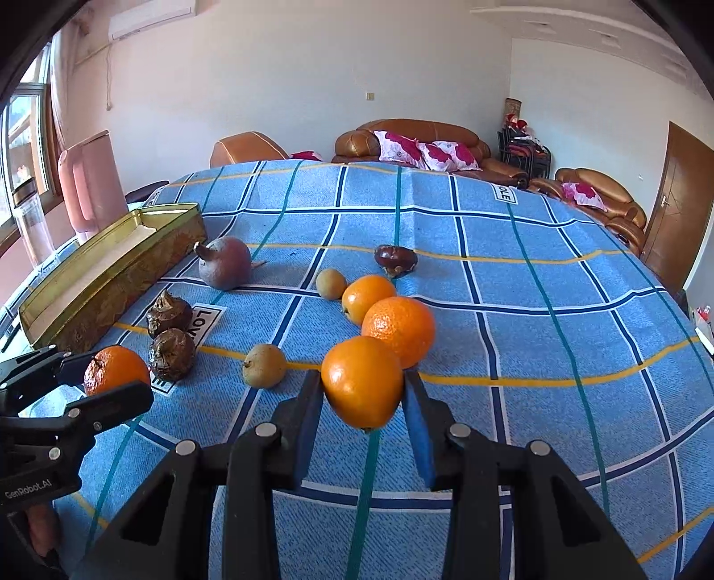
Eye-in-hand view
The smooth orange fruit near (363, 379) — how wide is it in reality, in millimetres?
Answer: Around 31 mm across.
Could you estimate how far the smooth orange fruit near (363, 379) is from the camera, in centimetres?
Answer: It's 10.1 cm away.
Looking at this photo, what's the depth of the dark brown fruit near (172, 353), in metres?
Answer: Depth: 0.150 m.
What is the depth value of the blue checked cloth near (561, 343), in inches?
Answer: 7.1 in or so.
